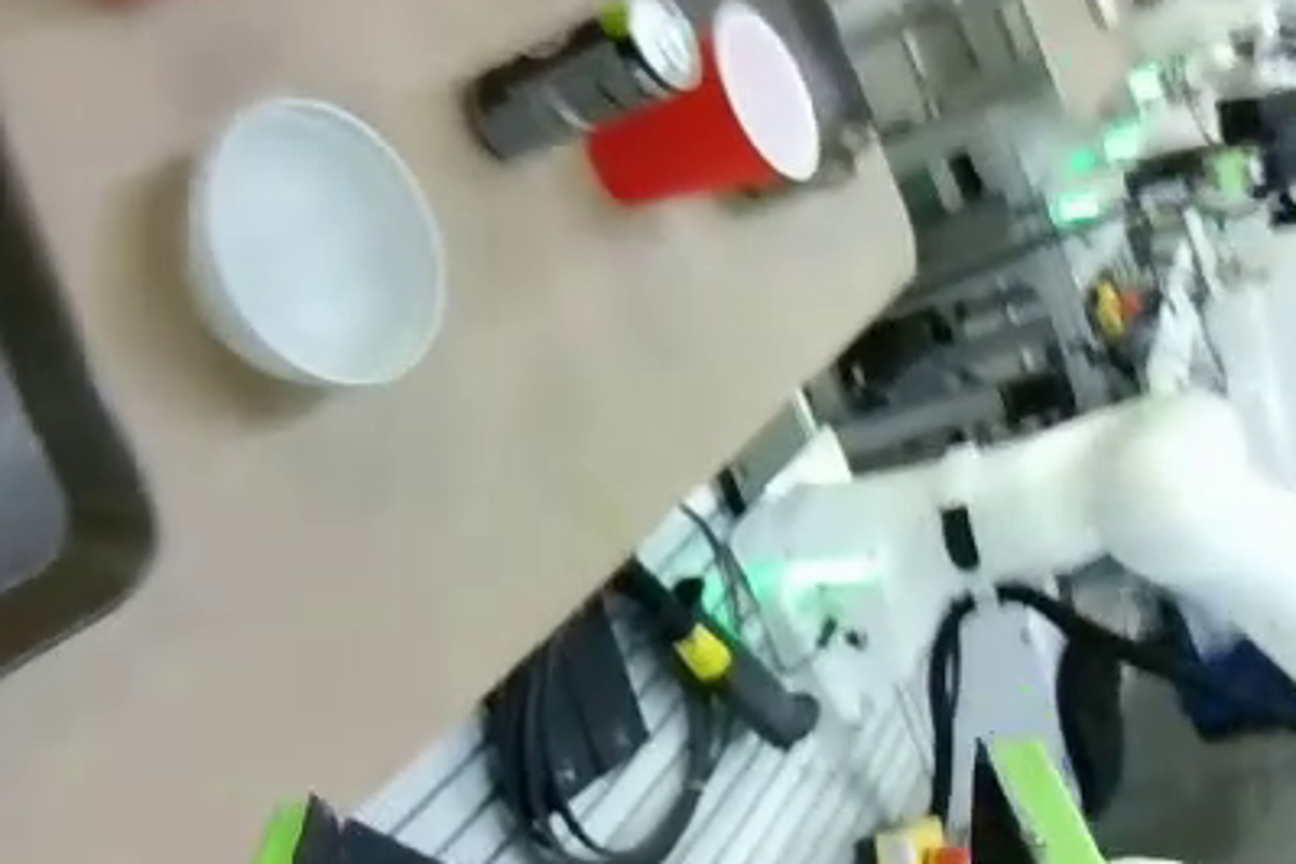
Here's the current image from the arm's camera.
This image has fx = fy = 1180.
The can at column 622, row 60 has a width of 44 millimeters.
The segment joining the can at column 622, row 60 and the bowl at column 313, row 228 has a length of 156 millimeters.
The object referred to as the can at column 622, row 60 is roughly 121 millimeters long.
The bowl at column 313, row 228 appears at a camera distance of 470 millimeters.
